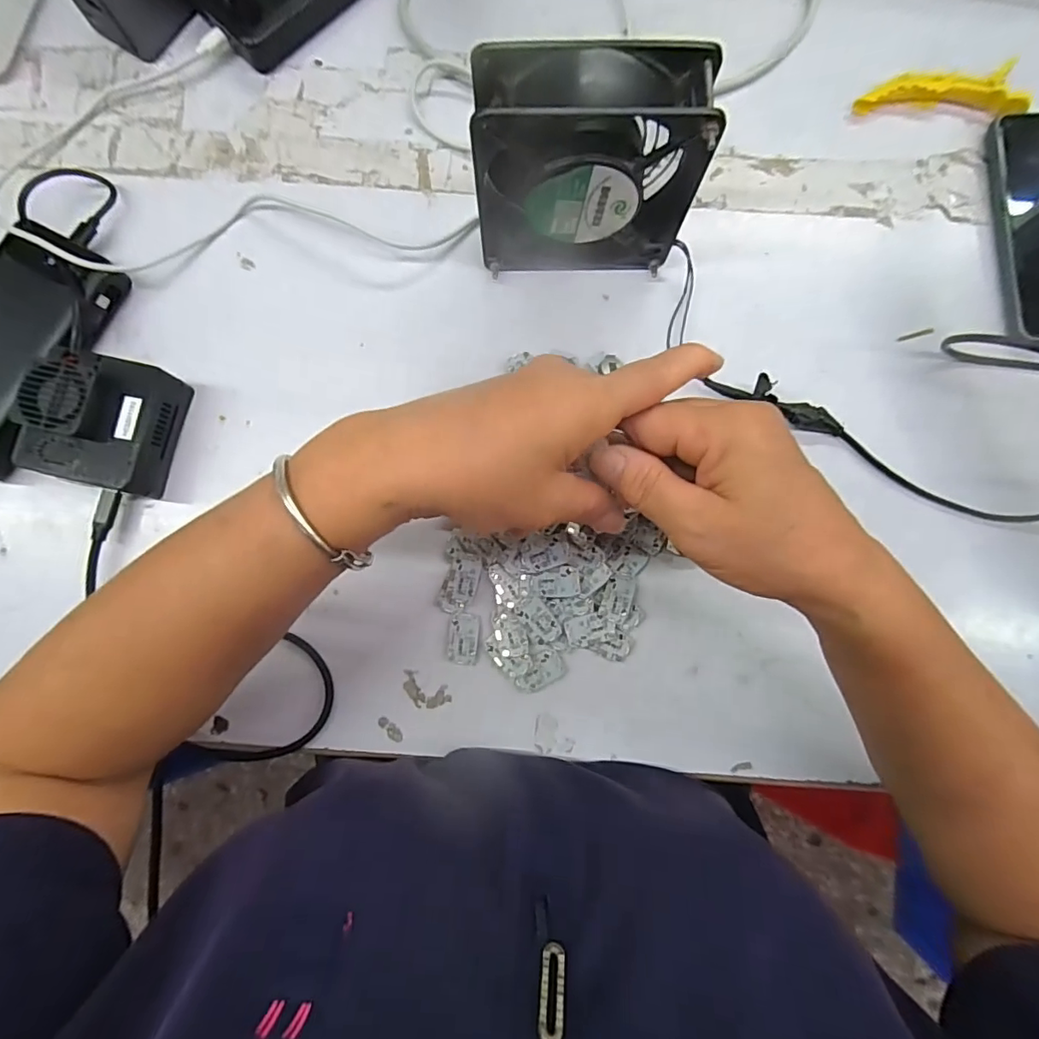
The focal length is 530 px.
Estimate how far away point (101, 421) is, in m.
0.303
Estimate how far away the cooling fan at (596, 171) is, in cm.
30.6
